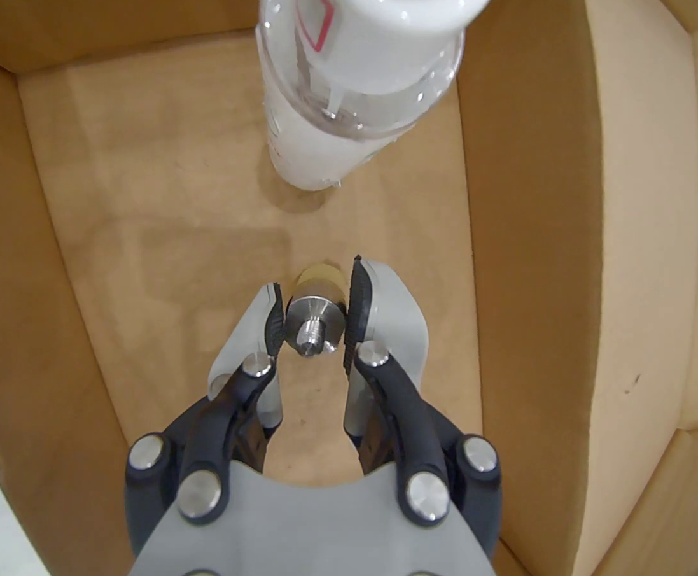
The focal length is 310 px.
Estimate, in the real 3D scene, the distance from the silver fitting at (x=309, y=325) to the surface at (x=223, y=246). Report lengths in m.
Approx. 0.069 meters.
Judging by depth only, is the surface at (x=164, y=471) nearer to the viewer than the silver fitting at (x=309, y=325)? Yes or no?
Yes.
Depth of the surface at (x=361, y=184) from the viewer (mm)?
Approx. 153 millimeters.
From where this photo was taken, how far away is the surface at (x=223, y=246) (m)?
Approx. 0.145 meters.
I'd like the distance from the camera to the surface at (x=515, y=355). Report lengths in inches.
Approx. 6.3 inches.
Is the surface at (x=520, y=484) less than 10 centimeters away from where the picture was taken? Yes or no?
No.
